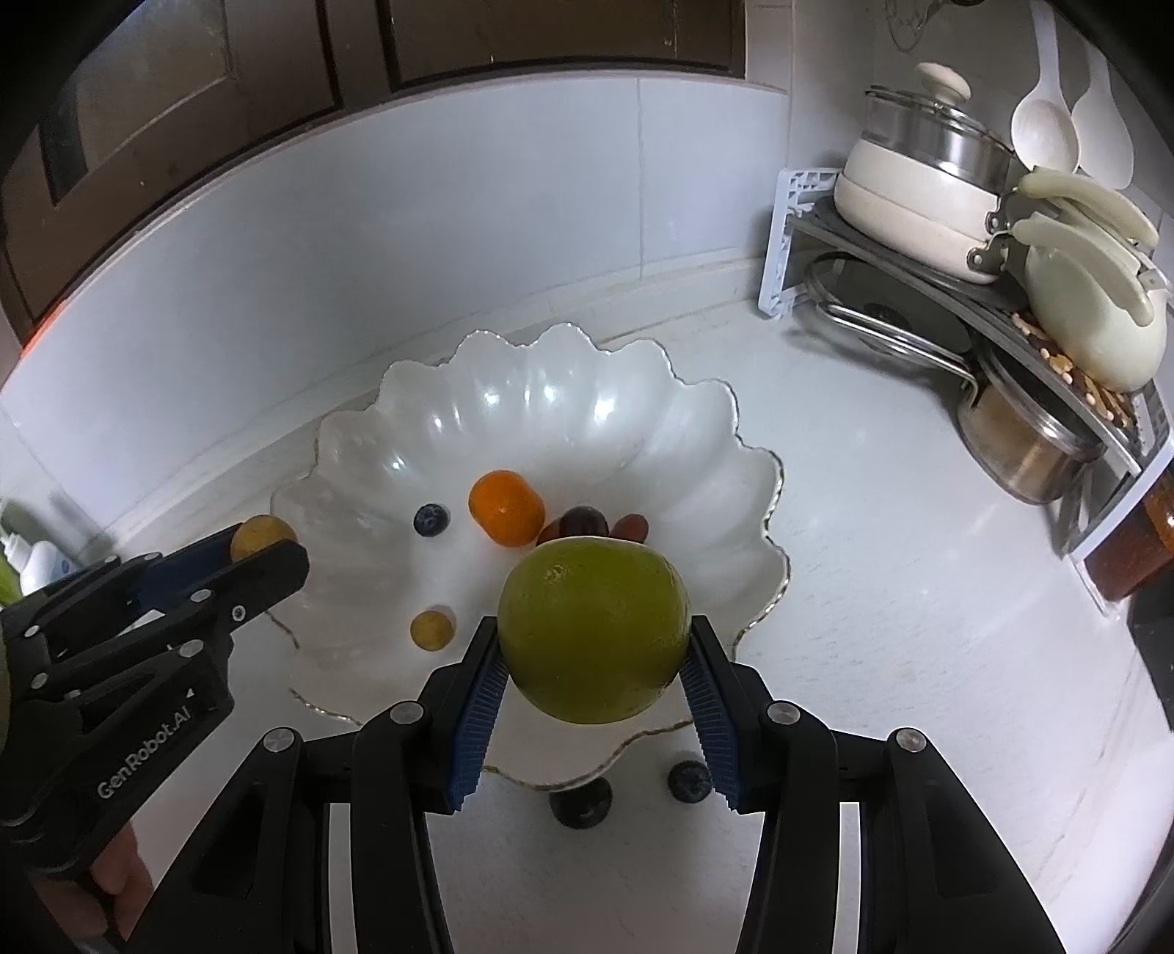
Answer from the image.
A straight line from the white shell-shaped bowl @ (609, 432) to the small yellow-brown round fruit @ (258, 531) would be 22.7 cm long.
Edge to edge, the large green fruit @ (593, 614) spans 4.3 cm.
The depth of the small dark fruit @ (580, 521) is 24.3 cm.
